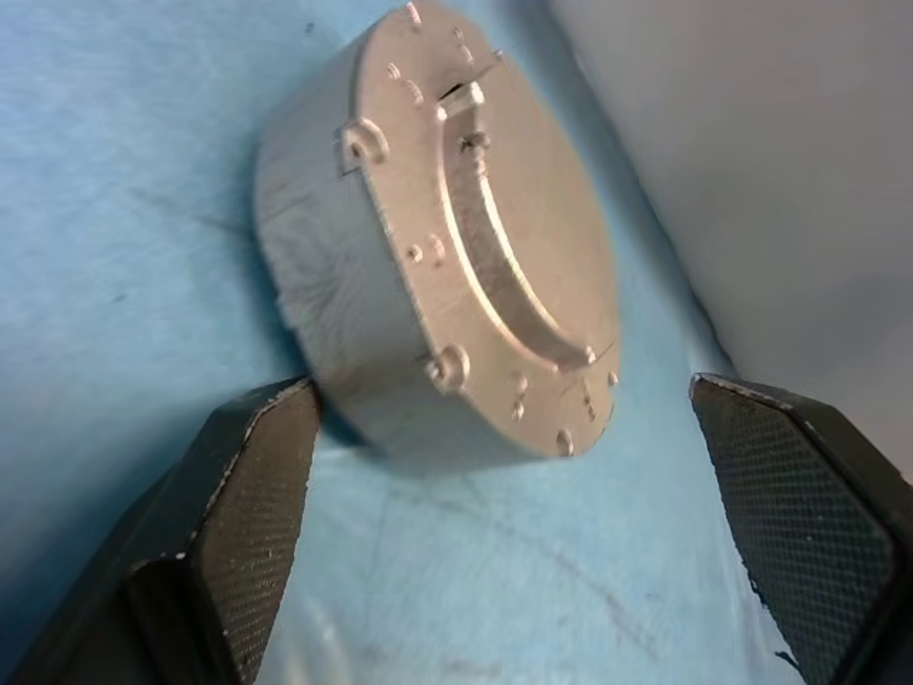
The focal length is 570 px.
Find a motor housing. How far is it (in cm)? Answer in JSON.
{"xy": [430, 273], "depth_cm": 8.9}
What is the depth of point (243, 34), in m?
0.124
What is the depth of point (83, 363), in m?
0.079
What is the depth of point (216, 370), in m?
0.096
